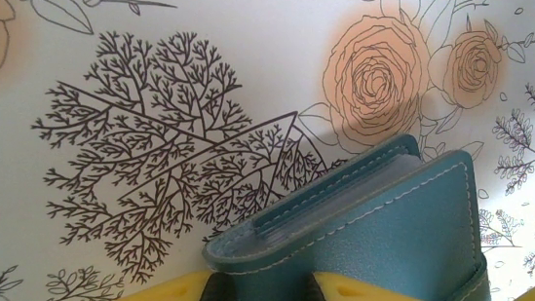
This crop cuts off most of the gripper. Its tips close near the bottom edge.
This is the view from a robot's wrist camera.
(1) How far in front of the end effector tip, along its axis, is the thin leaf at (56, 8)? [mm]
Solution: 11 millimeters
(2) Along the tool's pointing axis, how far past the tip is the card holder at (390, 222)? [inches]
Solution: 0.3 inches
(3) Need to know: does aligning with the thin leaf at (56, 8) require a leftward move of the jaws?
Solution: yes
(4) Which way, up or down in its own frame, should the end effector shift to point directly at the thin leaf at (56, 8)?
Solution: up
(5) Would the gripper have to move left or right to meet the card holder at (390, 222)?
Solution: right
